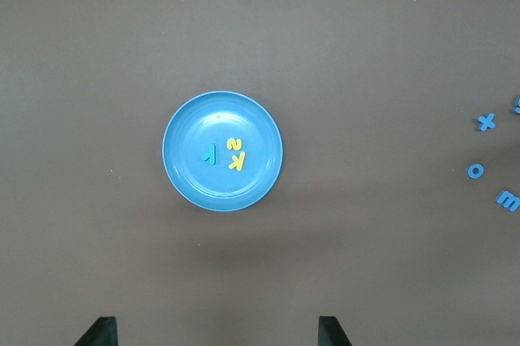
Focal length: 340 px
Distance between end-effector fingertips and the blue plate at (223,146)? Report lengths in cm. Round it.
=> The gap is 44 cm.
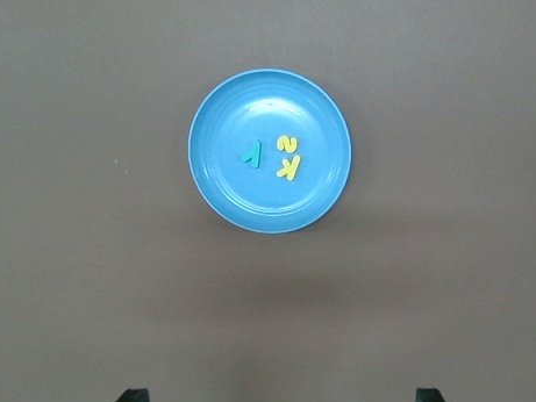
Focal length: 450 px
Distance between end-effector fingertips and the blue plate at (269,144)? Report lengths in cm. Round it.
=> The gap is 43 cm.
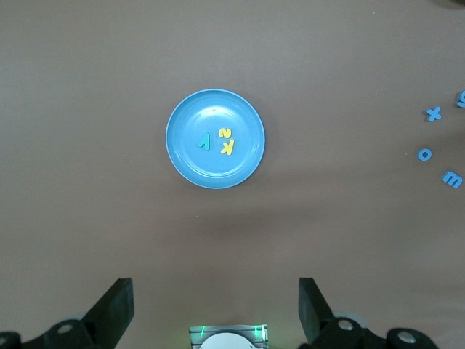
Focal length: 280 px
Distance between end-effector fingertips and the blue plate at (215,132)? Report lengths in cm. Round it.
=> The gap is 44 cm.
